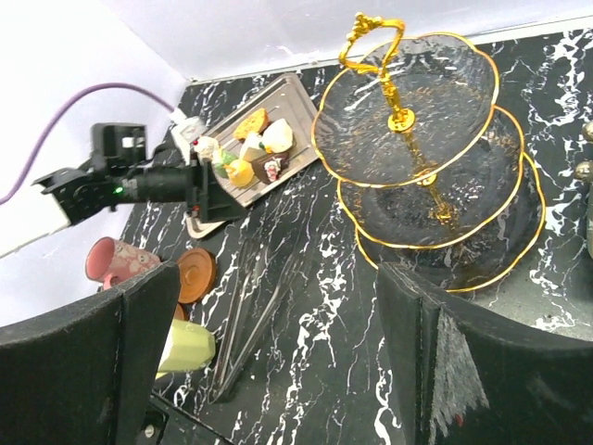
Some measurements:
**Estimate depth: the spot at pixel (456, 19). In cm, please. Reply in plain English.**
The spot at pixel (456, 19) lies at roughly 59.2 centimetres from the camera.

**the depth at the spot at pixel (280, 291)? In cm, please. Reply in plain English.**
The camera is separated from the spot at pixel (280, 291) by 60.0 centimetres.

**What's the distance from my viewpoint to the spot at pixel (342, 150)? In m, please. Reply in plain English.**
The distance between the lens and the spot at pixel (342, 150) is 0.332 metres.

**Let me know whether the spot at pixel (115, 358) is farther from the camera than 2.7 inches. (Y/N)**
Y

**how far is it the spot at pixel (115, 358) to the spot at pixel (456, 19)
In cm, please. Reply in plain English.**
The direct distance between the spot at pixel (115, 358) and the spot at pixel (456, 19) works out to 69.4 centimetres.

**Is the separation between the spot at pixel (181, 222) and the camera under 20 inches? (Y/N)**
N

